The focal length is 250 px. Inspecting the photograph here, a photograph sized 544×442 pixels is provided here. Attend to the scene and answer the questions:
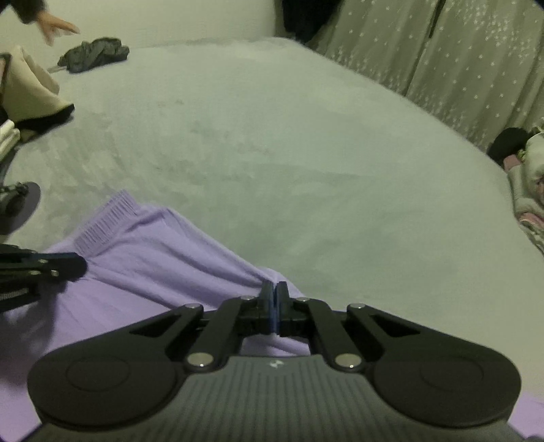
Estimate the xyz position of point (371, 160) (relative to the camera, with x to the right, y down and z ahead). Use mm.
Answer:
(163, -106, 390)

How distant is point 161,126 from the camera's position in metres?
0.323

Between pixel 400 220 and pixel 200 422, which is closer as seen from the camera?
pixel 200 422

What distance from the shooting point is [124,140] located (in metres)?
0.286

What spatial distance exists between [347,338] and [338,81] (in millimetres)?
913

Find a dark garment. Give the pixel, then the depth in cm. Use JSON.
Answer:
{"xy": [95, 52], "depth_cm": 48.2}

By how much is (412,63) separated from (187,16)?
172.8cm

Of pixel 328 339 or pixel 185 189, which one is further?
pixel 185 189

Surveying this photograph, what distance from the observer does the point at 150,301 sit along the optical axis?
0.148 meters

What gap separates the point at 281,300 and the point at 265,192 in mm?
178

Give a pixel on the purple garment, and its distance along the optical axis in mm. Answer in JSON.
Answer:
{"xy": [163, 258], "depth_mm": 163}

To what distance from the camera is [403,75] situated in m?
1.603

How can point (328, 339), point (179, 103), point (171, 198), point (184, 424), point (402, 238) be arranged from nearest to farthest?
1. point (184, 424)
2. point (328, 339)
3. point (171, 198)
4. point (402, 238)
5. point (179, 103)

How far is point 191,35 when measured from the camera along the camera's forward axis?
130.8cm

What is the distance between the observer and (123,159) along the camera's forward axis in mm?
261

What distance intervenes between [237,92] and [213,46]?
1.890 ft

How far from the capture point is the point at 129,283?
5.78 inches

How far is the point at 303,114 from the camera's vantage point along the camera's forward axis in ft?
1.496

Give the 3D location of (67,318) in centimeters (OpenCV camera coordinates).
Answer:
(-13.6, 6.3, 11.5)
